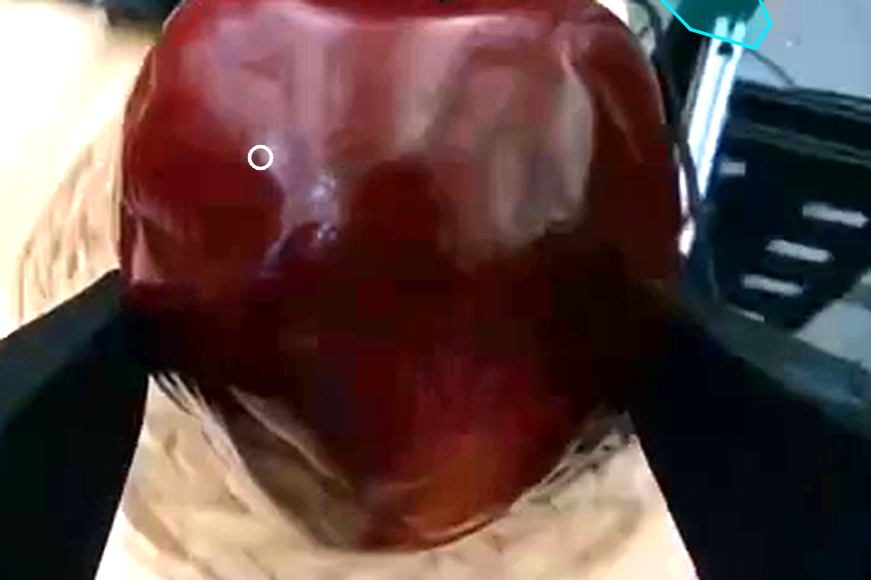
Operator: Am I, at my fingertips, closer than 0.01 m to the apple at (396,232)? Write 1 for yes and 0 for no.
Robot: 0
